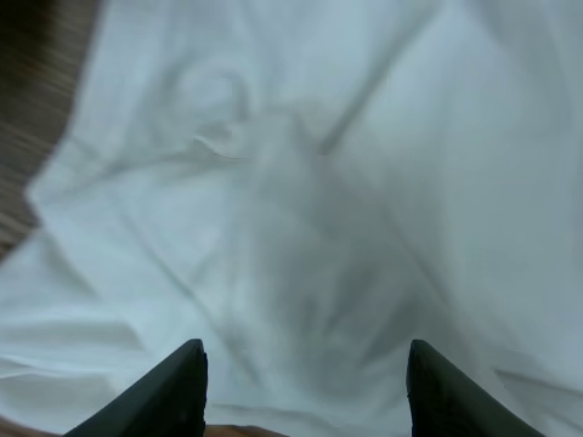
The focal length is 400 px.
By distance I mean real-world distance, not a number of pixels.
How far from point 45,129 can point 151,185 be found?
3.6cm

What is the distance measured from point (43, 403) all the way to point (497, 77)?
0.21 metres

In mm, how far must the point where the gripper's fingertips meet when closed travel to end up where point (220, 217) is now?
66

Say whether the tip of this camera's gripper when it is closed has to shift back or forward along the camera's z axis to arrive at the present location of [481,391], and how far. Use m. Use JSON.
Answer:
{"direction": "back", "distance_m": 0.029}

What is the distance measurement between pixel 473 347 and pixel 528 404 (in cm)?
5.0

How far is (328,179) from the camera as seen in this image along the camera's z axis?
5.76 inches

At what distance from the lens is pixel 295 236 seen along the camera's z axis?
149 millimetres

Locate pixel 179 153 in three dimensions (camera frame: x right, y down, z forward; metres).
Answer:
(-0.038, -0.022, 0.136)

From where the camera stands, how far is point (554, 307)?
0.18 metres

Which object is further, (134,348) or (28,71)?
(134,348)

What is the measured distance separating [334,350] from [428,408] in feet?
0.29

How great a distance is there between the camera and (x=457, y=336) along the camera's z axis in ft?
0.56

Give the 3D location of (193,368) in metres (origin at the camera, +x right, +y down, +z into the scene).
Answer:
(-0.021, 0.032, 0.085)

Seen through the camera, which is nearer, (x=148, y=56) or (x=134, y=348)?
(x=148, y=56)

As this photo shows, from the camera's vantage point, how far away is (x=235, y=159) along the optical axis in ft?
0.46

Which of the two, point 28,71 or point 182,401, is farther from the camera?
point 28,71

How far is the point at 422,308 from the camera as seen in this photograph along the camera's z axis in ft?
0.54

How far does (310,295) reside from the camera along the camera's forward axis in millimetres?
156

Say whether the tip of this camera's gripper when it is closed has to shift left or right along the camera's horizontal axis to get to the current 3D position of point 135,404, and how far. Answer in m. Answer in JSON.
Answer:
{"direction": "left", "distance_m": 0.029}

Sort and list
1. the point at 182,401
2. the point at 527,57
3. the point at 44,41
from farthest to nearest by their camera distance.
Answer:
the point at 527,57 > the point at 44,41 > the point at 182,401

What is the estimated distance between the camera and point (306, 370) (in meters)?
0.16

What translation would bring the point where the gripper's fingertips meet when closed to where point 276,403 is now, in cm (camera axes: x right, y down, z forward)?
(-1.0, 4.3, 6.9)

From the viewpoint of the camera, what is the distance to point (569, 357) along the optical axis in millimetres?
184

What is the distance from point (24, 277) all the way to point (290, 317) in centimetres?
9.5

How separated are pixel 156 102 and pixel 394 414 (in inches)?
6.33

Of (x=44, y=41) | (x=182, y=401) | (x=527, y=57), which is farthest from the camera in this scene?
(x=527, y=57)

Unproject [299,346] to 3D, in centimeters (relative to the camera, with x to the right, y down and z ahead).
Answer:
(0.3, 5.2, 16.0)
